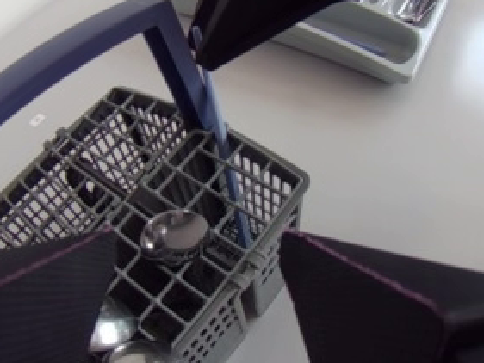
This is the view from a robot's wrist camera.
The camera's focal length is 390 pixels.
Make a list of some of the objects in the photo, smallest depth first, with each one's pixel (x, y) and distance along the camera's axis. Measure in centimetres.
metal spoon: [114, 326], 14.2 cm
metal spoon: [173, 238], 16.6 cm

